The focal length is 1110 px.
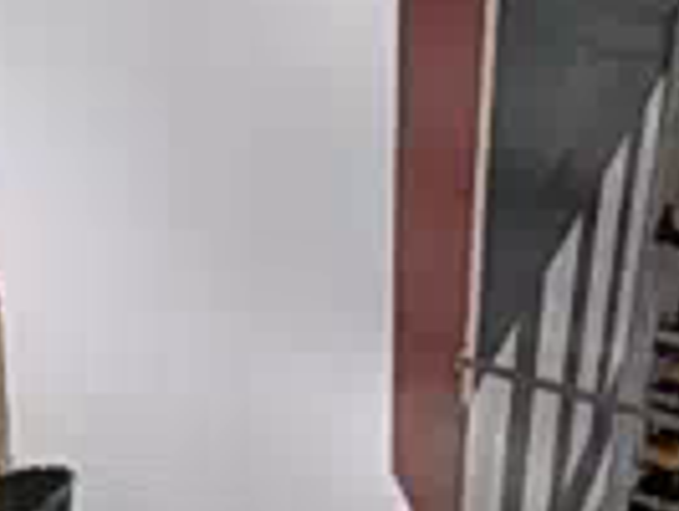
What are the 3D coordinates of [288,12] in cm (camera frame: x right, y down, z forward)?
(-2.2, -11.4, 52.4)

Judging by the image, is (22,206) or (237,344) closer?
(22,206)

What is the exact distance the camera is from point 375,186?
2.216ft

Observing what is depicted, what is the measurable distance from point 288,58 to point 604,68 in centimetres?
437.5

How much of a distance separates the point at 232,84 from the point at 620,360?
657.9cm

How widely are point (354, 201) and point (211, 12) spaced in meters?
0.209

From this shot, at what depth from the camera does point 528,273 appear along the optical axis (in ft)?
14.267

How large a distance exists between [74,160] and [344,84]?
21.8 cm

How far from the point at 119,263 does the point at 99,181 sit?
0.137ft

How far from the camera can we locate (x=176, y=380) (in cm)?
52.2

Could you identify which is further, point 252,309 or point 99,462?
point 252,309

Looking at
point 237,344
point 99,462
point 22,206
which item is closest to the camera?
point 22,206

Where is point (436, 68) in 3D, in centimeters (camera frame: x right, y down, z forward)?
(28.3, -53.4, 313.6)

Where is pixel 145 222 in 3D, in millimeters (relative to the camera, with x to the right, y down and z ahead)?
(-76, -14, 465)

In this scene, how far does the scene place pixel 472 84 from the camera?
10.597ft

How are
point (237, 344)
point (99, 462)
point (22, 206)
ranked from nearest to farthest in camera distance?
point (22, 206)
point (99, 462)
point (237, 344)

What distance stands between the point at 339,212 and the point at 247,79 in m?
0.145

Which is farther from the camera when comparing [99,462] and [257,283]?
[257,283]

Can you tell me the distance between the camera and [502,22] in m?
3.346

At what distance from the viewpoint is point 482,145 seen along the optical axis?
133.39 inches

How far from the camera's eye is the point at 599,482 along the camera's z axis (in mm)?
7473

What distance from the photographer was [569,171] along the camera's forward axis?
14.870 feet

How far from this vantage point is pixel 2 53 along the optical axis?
36.8 cm
